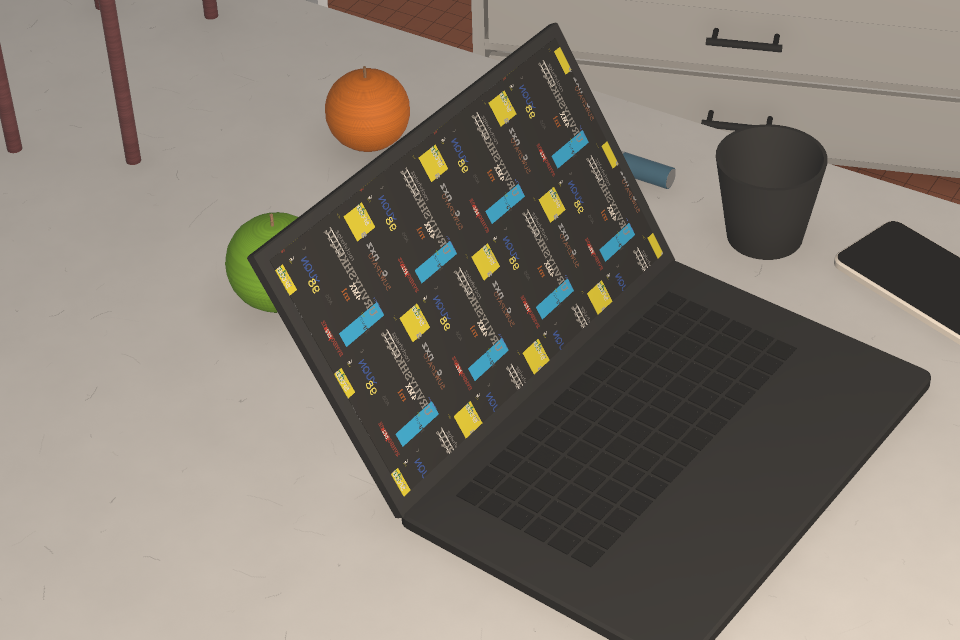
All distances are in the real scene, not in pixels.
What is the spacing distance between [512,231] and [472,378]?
11.4 centimetres

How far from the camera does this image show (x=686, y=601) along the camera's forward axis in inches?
51.51

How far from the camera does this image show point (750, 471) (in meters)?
1.395

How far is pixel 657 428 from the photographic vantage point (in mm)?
1429

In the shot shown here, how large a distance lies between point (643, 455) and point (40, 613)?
0.418m

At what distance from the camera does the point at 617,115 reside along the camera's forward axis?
1736 mm

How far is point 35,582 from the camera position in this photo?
135.0cm

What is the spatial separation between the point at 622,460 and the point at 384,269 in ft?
0.691

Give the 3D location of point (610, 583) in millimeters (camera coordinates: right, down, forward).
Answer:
(84, 171, 1321)

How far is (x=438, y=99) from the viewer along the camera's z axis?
1760 millimetres

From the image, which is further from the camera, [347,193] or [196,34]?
[196,34]

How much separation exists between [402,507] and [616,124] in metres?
0.488

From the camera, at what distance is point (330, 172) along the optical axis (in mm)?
1685

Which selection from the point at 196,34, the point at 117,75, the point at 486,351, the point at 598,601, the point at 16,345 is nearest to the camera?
the point at 598,601

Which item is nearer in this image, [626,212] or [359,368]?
[359,368]

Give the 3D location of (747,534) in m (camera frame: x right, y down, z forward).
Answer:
(0.177, 0.142, 1.351)

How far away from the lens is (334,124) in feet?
5.494

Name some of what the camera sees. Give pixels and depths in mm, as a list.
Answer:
- cup (769,210): 1542 mm
